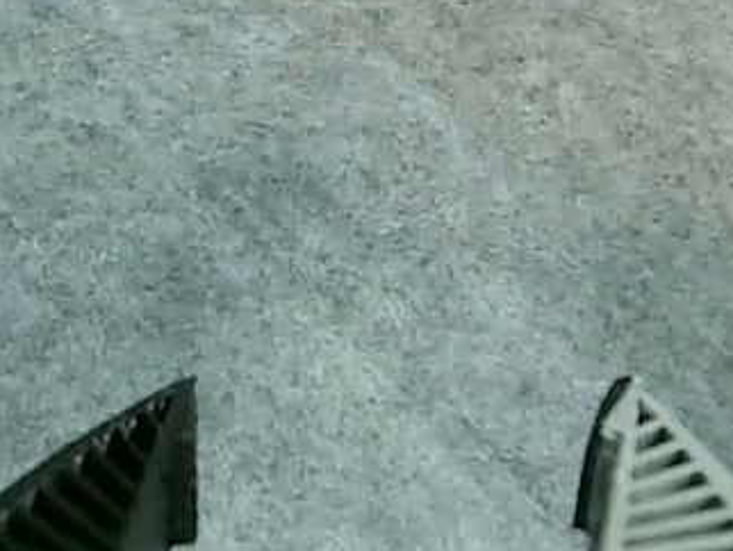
(1) Which one is more distant from the lens: the surface at (406, 517) or the surface at (647, 433)?
Solution: The surface at (406, 517).
(2) What's the camera depth reading for the surface at (697, 258)?
Solution: 243 millimeters.
(3) At what distance from the camera does the surface at (659, 14) appear?
Solution: 271 millimeters.
